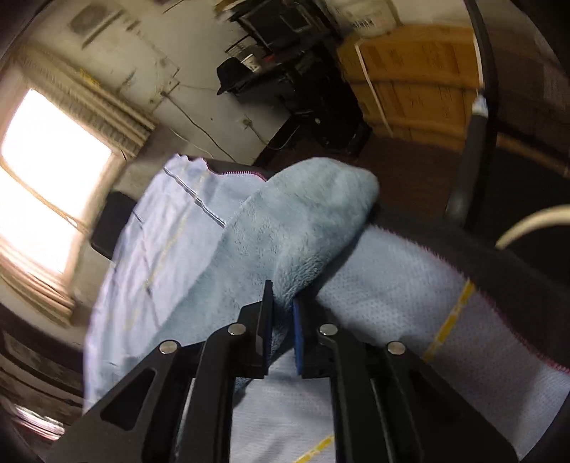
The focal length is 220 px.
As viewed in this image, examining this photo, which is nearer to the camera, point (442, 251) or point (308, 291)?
point (442, 251)

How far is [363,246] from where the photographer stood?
0.114 meters

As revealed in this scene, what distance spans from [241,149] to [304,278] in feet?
4.841

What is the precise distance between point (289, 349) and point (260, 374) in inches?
2.05

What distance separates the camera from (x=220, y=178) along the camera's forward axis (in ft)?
0.842

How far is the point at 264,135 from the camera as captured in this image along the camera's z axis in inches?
58.09

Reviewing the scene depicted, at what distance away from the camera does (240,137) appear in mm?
1386

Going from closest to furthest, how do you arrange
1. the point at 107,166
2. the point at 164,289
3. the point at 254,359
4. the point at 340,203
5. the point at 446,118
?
the point at 254,359, the point at 340,203, the point at 164,289, the point at 446,118, the point at 107,166

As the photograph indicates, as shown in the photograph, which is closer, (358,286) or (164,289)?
(358,286)

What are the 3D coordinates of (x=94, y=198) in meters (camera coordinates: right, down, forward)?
(-1.160, -0.217, 0.979)

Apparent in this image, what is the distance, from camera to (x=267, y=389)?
0.110m

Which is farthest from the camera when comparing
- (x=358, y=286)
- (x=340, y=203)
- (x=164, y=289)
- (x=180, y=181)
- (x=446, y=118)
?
(x=446, y=118)

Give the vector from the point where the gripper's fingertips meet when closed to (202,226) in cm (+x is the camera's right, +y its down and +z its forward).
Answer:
(-9.2, -4.4, 11.1)

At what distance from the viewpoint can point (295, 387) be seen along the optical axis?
10.1cm

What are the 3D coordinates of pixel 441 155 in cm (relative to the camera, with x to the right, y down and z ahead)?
(72.7, -35.3, 76.2)

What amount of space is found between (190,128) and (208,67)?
0.442 metres

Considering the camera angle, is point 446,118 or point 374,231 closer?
point 374,231

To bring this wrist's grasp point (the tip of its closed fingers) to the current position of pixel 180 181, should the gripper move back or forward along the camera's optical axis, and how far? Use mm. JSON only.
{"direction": "forward", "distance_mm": 252}

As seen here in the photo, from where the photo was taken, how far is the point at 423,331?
7.4 centimetres

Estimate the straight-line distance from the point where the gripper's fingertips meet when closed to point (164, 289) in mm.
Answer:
201

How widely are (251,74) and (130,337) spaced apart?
1119 mm

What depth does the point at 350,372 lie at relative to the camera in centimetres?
5.7

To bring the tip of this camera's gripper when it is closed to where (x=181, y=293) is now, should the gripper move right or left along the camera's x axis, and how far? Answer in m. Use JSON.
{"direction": "left", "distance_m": 0.112}

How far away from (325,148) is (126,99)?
4.162 feet

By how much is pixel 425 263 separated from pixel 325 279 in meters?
0.055

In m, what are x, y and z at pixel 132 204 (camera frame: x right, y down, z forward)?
(-0.912, -0.176, 1.105)

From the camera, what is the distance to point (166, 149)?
3.750ft
